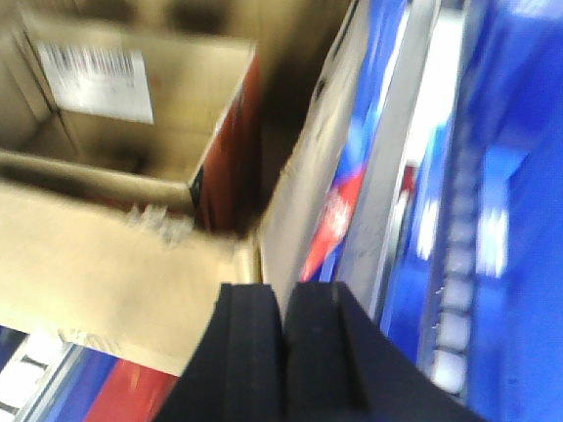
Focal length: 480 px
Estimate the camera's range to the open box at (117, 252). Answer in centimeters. 24.3 cm.
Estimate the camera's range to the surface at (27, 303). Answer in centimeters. 31.0 cm.
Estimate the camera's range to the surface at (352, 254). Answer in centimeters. 39.7 cm.
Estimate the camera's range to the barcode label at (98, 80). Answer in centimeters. 43.5 cm.
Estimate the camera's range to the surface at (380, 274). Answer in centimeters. 38.6 cm.
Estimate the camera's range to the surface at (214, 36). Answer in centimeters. 48.6 cm.
